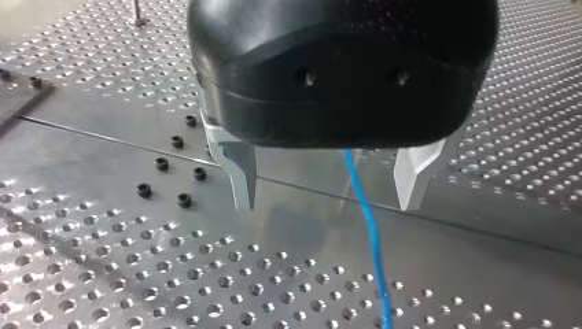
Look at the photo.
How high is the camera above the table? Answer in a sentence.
It's 23.6 centimetres up.
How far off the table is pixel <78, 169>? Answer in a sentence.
It's 0.0 centimetres up.
